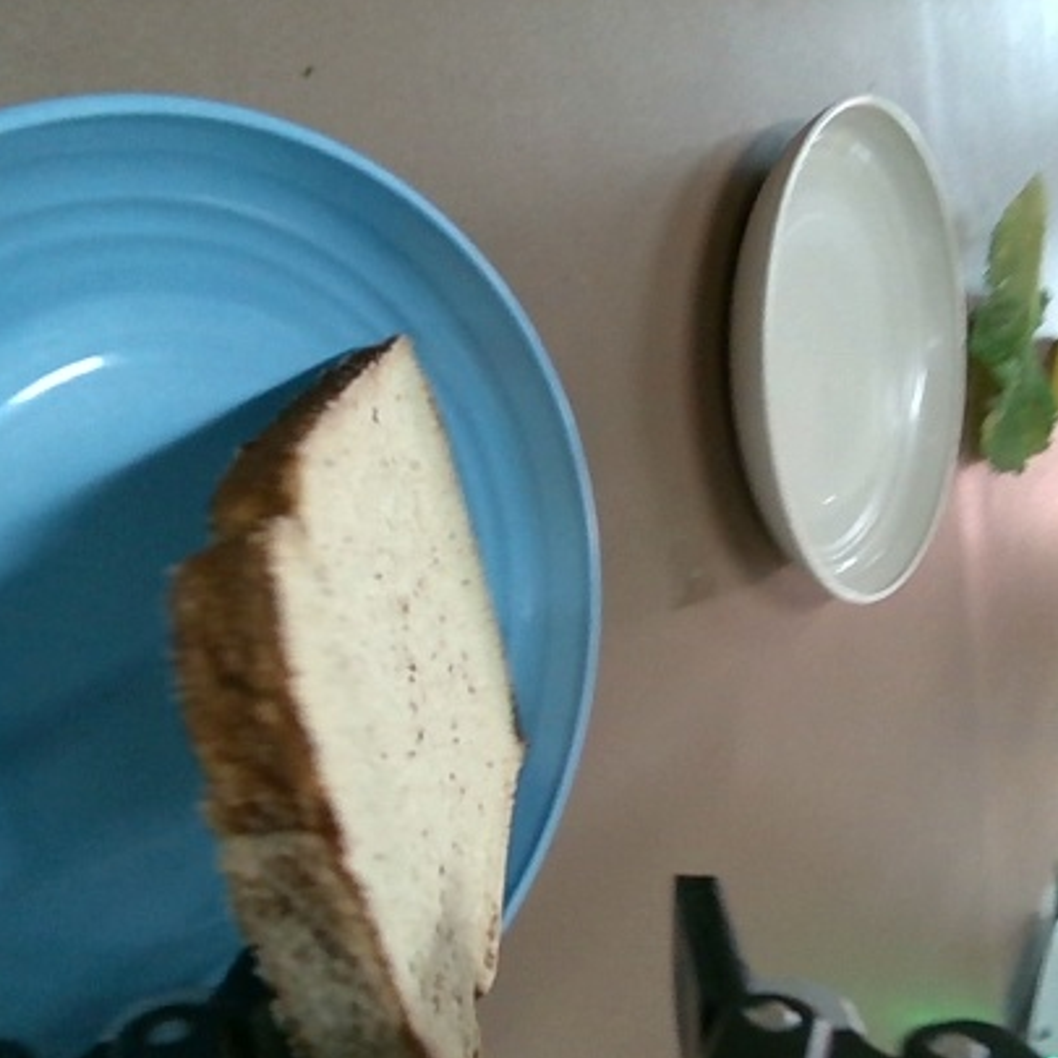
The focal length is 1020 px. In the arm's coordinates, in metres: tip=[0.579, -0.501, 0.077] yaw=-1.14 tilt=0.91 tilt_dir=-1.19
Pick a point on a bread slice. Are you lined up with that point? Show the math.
Bread slice: at (343, 677)
Spot straight below the gripper: (506, 928)
Error right in the image: about -0.045 m
Error up in the image: about 0.054 m
Image right, in the arm's axes = (cos(yaw), sin(yaw)) = (cos(-1.14), sin(-1.14)) = (0.418, -0.909)
Image up, in the arm's axes = (-sin(yaw), cos(yaw)) = (0.909, 0.418)
Move = error right * image right + error up * image up = -0.045 * (0.418, -0.909) + 0.054 * (0.909, 0.418) = (0.030, 0.063) m
Target = tip + move = (0.579, -0.501) + (0.030, 0.063) = (0.609, -0.438) m
Distance to move = sqrt(0.030^2 + 0.063^2) = 0.070 m
Lined up (within 0.02 m)? 0.070 >= 0.02, so no
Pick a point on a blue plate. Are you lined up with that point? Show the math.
Blue plate: at (6, 351)
Spot straight below the gripper: (506, 928)
Error right in the image: about -0.035 m
Error up in the image: about 0.095 m
Image right, in the arm's axes = (cos(yaw), sin(yaw)) = (cos(-1.14), sin(-1.14)) = (0.418, -0.909)
Image up, in the arm's axes = (-sin(yaw), cos(yaw)) = (0.909, 0.418)
Move = error right * image right + error up * image up = -0.035 * (0.418, -0.909) + 0.095 * (0.909, 0.418) = (0.072, 0.072) m
Target = tip + move = (0.579, -0.501) + (0.072, 0.072) = (0.651, -0.429) m
Distance to move = sqrt(0.072^2 + 0.072^2) = 0.102 m
Lined up (within 0.02 m)? 0.102 >= 0.02, so no
